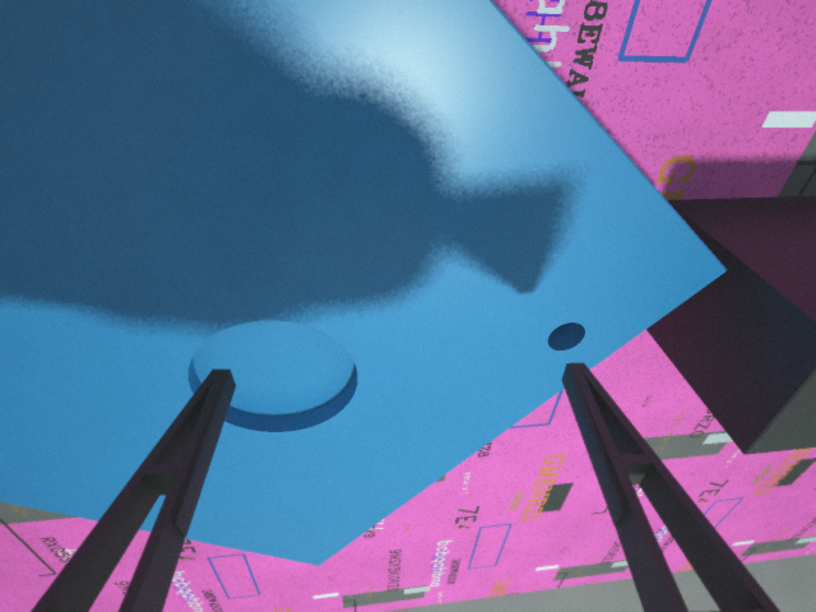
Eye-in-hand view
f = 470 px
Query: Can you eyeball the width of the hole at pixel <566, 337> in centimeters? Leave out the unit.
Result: 1.2
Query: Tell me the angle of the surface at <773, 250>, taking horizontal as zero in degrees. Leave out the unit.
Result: 90
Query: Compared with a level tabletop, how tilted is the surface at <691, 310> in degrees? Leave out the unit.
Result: 90
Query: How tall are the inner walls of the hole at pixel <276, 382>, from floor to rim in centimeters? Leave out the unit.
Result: 0.7
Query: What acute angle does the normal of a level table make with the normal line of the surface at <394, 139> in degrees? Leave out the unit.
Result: 0
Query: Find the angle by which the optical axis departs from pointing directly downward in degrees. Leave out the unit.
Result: 40
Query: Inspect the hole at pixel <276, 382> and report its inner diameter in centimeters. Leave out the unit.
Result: 5.1
